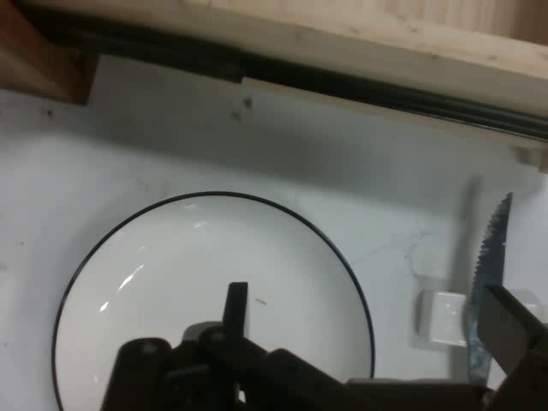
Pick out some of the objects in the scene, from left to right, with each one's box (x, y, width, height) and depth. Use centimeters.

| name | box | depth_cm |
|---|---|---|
| wooden drawer | [18, 0, 530, 148] | 21.5 |
| white plate | [53, 193, 321, 218] | 31.4 |
| serrated metal knife | [467, 193, 45, 193] | 29.3 |

